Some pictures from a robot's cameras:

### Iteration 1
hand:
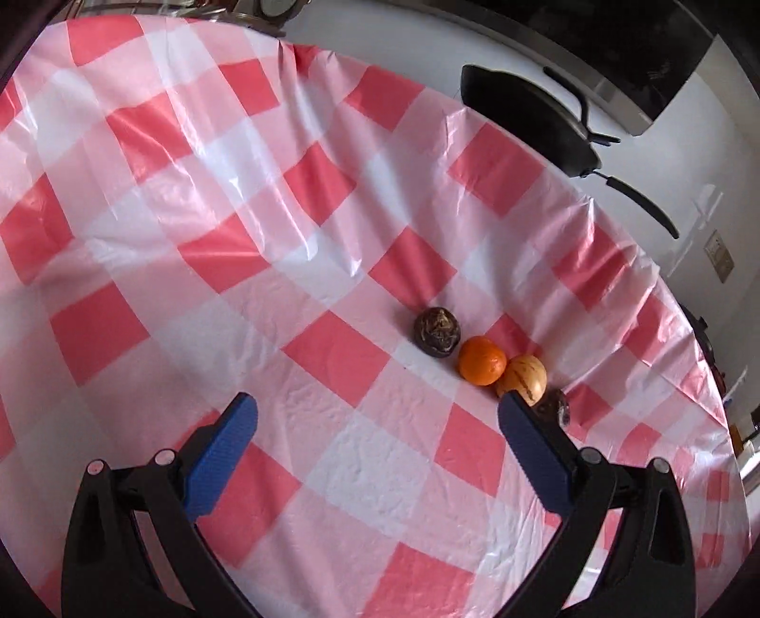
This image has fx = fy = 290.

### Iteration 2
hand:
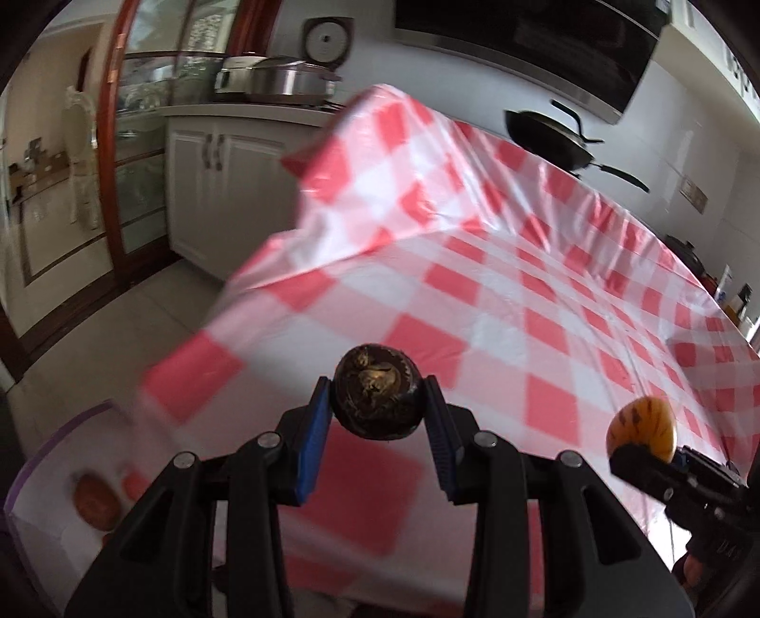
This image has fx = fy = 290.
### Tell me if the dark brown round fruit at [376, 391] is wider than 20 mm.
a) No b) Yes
b

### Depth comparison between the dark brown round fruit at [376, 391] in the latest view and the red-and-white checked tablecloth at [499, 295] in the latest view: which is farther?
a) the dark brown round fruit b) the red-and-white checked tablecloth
b

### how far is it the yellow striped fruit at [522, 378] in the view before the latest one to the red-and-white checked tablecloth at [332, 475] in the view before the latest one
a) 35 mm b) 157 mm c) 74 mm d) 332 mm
b

